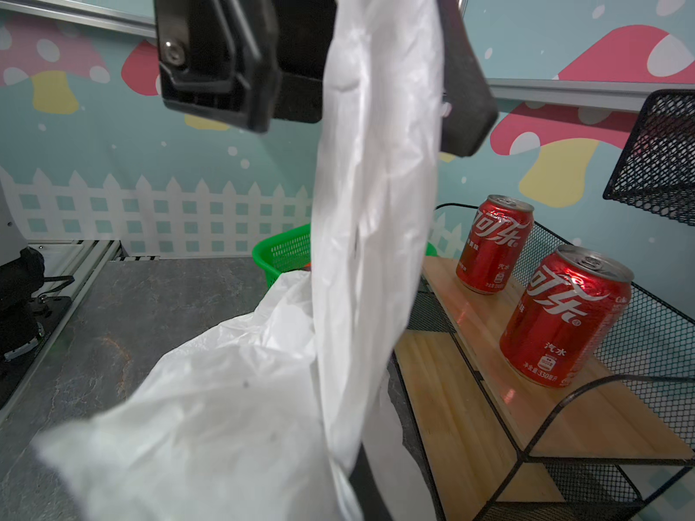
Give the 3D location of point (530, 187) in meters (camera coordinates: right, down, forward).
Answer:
(0.319, -0.121, 0.528)

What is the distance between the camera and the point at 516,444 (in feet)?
0.806

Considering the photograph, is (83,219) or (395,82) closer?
(395,82)

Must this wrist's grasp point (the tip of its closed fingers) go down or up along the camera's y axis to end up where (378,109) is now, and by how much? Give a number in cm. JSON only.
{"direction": "up", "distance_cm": 7.8}

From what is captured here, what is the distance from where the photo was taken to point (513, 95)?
51.4cm

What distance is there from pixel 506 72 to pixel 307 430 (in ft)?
2.249

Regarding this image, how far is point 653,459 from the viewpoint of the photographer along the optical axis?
254 millimetres

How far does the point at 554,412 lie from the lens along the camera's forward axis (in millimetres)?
215

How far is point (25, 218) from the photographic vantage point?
578 millimetres

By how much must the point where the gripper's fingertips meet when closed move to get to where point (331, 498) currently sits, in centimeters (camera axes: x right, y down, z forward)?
(0.4, -0.3, -3.6)

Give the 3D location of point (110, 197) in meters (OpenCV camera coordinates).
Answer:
(-0.528, -0.131, 0.610)

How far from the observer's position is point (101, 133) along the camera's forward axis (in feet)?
1.811

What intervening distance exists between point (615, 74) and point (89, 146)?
90.5 cm

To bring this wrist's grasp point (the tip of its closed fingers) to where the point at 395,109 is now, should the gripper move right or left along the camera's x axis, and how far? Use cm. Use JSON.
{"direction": "right", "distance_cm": 1.7}

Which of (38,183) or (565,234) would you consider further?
(38,183)

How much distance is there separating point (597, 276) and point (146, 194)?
0.777 metres

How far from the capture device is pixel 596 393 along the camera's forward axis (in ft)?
0.974

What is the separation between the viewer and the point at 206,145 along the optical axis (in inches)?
24.63

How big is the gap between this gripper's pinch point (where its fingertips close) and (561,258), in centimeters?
25.2

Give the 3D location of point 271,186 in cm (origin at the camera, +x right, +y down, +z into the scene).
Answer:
(-19.4, -17.7, 71.8)

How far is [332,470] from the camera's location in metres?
0.065

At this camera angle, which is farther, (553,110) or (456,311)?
(553,110)

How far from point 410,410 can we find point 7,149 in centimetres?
85.2

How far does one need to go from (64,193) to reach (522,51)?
946 millimetres

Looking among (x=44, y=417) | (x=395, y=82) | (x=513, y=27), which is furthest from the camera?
(x=513, y=27)

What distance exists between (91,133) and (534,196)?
0.849m

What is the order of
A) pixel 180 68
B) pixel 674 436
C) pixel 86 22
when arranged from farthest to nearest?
pixel 86 22 > pixel 674 436 > pixel 180 68
